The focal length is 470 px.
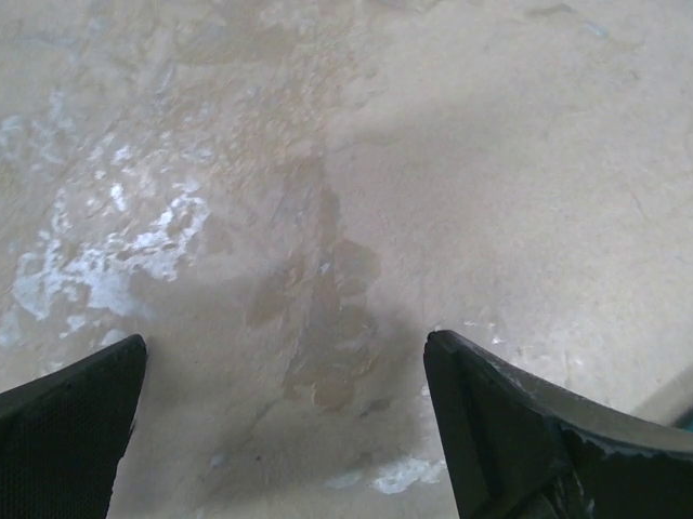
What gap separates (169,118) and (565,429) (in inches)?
5.60

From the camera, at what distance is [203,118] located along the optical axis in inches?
6.06

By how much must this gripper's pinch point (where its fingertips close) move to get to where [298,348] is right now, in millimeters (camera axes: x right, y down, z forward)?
(1, 4, 9)

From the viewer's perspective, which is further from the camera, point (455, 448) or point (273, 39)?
point (273, 39)

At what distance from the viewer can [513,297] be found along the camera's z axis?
0.557ft

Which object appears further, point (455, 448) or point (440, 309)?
point (440, 309)

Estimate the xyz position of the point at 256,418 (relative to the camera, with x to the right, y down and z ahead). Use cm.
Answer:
(-3.0, 5.3, 15.2)

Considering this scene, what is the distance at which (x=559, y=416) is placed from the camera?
0.285 ft

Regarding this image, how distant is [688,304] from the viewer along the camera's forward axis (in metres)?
0.18

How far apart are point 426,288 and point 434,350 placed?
0.02 m

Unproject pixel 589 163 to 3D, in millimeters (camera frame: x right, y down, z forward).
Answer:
(89, -35, 177)

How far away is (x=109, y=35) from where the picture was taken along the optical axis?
0.15 metres

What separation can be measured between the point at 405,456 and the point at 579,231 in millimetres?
103

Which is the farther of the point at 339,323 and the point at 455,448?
the point at 339,323

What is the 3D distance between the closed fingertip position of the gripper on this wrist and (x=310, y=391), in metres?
0.02

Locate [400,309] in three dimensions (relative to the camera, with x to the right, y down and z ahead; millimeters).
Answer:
(18, 17, 162)

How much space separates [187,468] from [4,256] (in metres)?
0.09

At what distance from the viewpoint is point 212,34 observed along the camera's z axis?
0.511ft

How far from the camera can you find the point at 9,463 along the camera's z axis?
7.7 cm

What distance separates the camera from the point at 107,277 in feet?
0.48

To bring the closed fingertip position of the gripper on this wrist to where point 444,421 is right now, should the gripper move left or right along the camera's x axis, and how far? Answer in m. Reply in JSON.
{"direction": "right", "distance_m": 0.048}

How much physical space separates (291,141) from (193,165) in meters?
0.03

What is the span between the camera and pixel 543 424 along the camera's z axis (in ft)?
0.28

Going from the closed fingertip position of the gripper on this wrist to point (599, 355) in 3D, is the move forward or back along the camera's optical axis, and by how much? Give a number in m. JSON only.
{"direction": "forward", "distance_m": 0.027}

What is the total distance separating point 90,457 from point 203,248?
70mm
